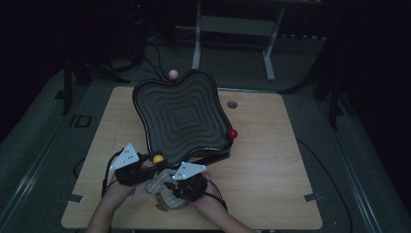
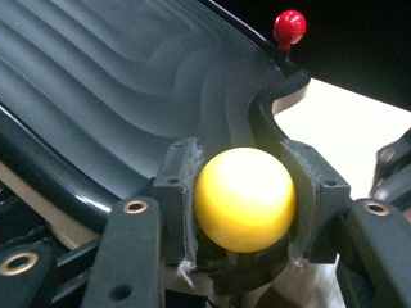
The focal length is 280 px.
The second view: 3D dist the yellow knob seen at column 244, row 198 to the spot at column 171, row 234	2.3 centimeters
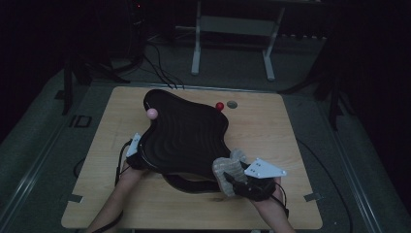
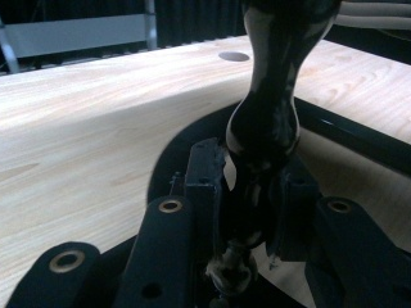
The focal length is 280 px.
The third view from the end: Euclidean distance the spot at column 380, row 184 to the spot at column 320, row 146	25.0 centimeters
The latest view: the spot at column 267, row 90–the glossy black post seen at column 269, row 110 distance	0.5 centimeters
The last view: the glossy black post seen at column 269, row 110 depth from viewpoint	7.3 centimeters
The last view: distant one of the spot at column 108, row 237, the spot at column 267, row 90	The spot at column 108, row 237
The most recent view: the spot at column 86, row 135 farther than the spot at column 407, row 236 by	7.2 centimeters
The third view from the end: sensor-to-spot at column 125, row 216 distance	6.9 centimeters
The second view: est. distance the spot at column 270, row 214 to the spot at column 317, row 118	39.1 centimeters
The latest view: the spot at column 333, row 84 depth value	38.1 centimeters
